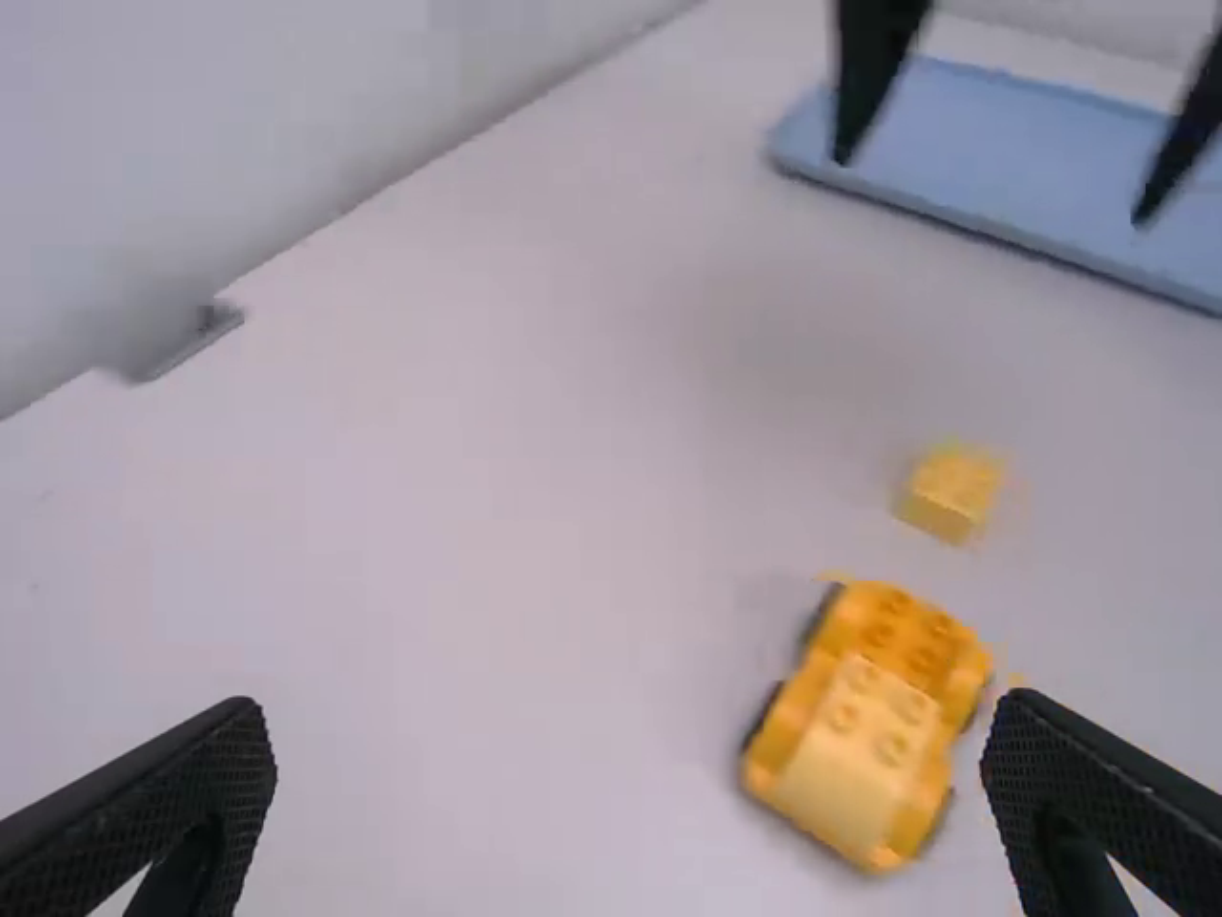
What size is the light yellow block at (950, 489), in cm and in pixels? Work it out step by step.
Actual size ≈ 4.3 cm
Edge pixels: (930, 531), (972, 447)
Size in pixels = √((972 - 930)² + (531 - 447)²) = 94 px
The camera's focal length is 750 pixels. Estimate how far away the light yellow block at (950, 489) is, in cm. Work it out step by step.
Depth = focal length · actual size / size in pixels = 750 · 4.3 / 94 = 34.3 cm
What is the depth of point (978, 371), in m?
0.40
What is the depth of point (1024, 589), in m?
0.31
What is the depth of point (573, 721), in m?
0.26
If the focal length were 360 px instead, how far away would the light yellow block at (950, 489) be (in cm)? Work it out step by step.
Depth = focal length · actual size / size in pixels = 360 · 4.3 / 94 = 16.5 cm
